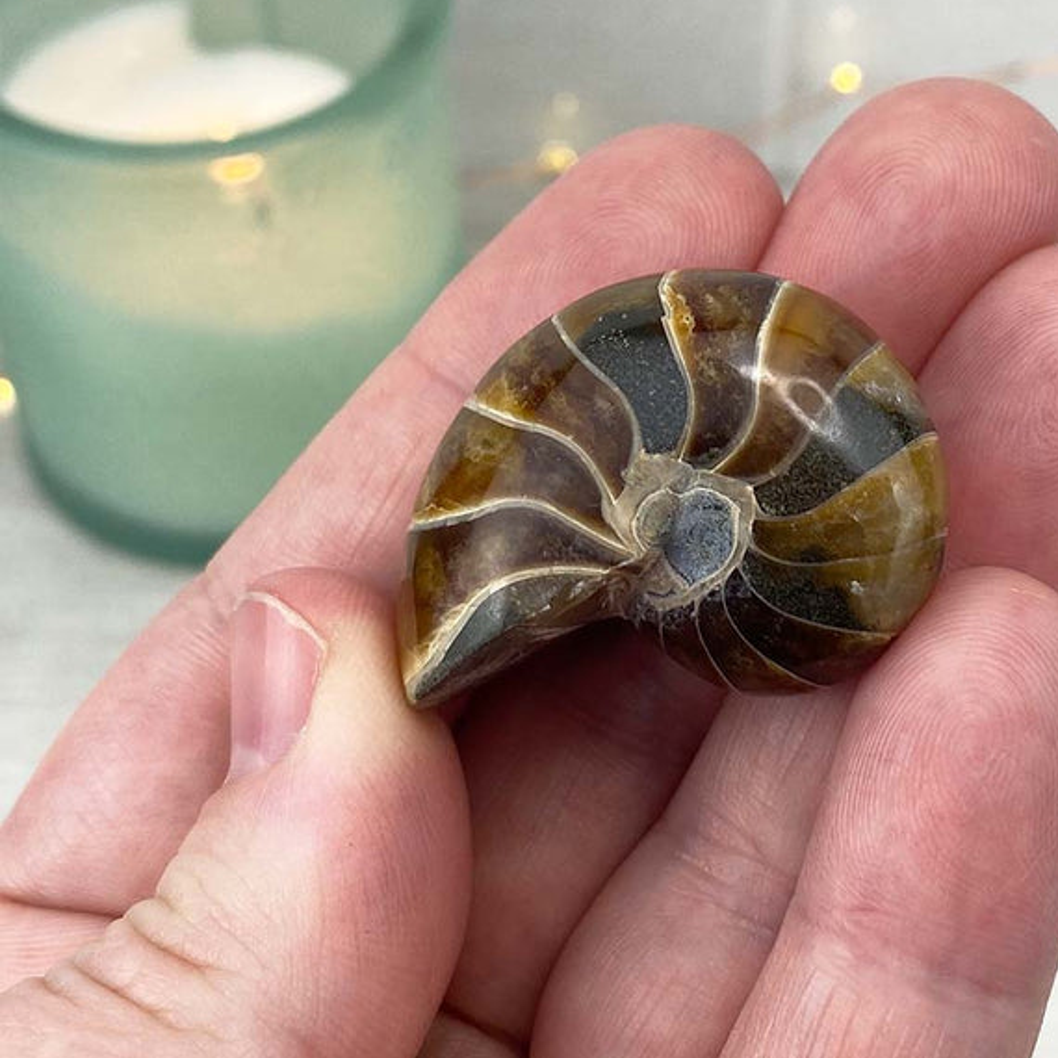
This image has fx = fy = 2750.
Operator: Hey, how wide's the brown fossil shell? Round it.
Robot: That'd be about 0.04 m.
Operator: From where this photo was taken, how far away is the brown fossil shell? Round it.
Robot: The camera is 0.21 m from the brown fossil shell.
